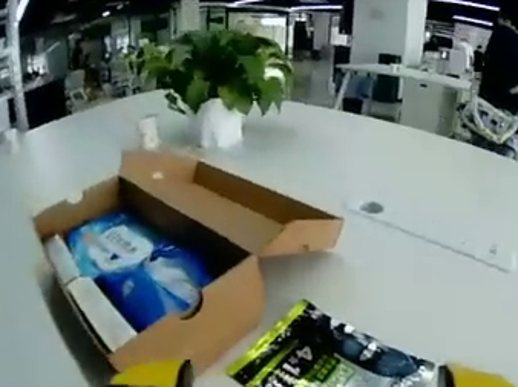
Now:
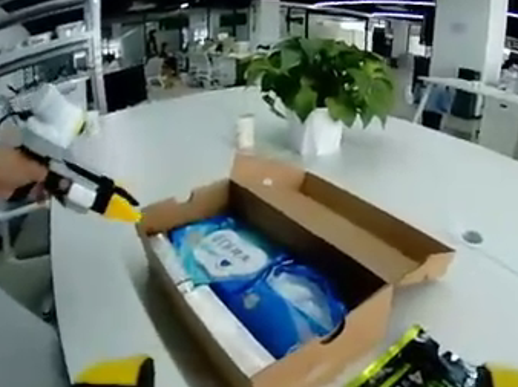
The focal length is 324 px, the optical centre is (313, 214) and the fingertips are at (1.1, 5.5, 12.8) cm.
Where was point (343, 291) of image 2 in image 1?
[215, 270]
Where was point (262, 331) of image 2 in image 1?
[134, 314]
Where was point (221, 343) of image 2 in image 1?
[97, 329]
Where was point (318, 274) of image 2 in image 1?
[195, 257]
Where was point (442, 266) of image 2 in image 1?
[327, 236]
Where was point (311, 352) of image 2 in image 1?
[172, 328]
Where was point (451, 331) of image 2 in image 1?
[342, 302]
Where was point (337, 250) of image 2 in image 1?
[210, 230]
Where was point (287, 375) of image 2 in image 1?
[151, 352]
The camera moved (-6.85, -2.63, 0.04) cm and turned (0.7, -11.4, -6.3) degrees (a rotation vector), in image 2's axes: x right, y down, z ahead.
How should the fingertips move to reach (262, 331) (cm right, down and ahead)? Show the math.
In image 1: (134, 314)
Lens distortion: too large to triangulate
Depth by eye ≈ 27.1 cm
Right of the camera ≈ -4.5 cm
Down from the camera ≈ 10.4 cm
Offset = (right, down, depth) - fingertips = (-4.5, 10.4, 27.1) - (1.1, 5.5, 12.8) = (-5.6, 4.9, 14.3) cm
Would the fingertips close on that exact spot? no
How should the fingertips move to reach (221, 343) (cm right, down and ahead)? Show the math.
In image 1: (97, 329)
Lens distortion: too large to triangulate
Depth by eye ≈ 22.5 cm
Right of the camera ≈ -7.0 cm
Down from the camera ≈ 9.8 cm
Offset = (right, down, depth) - fingertips = (-7.0, 9.8, 22.5) - (1.1, 5.5, 12.8) = (-8.1, 4.3, 9.7) cm
Would the fingertips close on that exact spot? no
